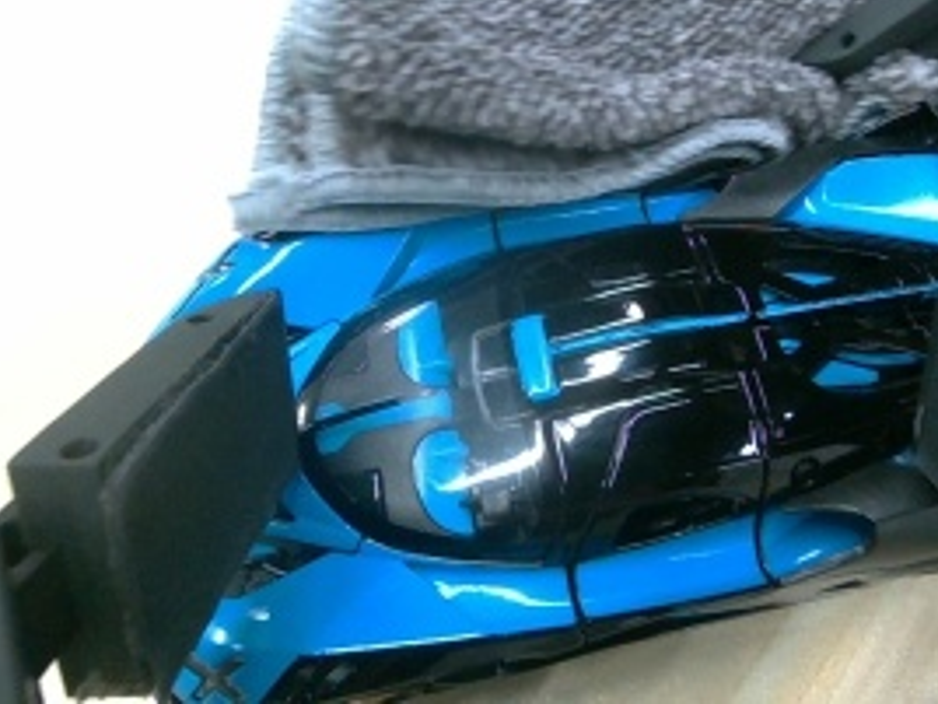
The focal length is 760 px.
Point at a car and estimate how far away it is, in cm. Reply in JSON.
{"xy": [607, 376], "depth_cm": 9.4}
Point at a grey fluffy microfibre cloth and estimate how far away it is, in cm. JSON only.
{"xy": [554, 15], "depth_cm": 12.2}
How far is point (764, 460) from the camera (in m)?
0.093
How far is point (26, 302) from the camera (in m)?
0.134
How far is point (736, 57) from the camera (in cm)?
13.1
